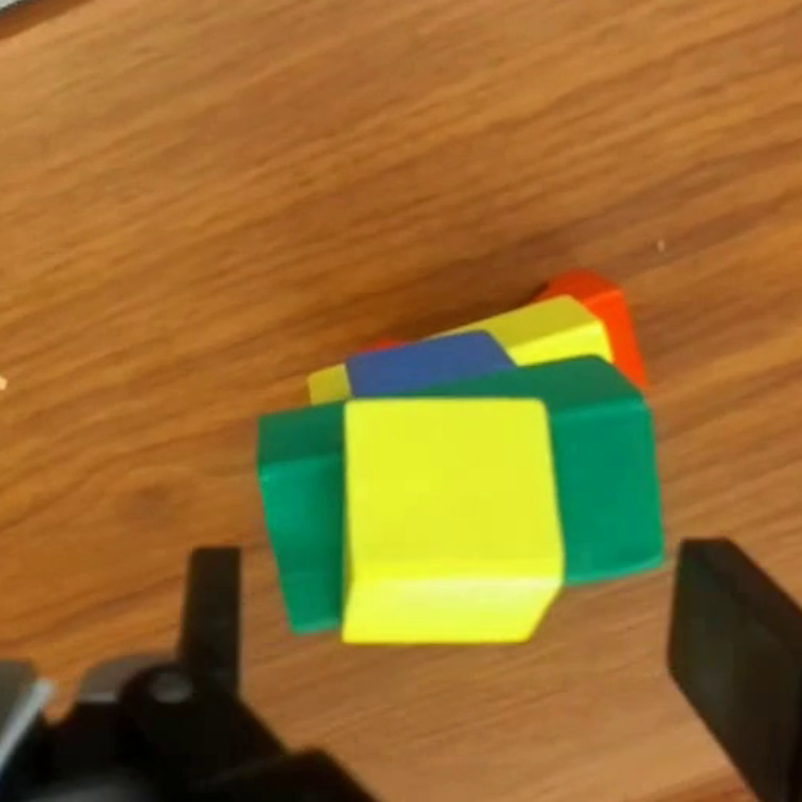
For the yellow block at <449, 482> to get to the green block at <602, 427>, it must be dragged across the image to the right.
If the robot picked up the blue block at <443, 360>, it would carry it to the green block at <602, 427> by moving it to the right in the frame.
The blue block at <443, 360> is the target; the vertical direction the yellow block at <449, 482> needs to travel in the image is up.
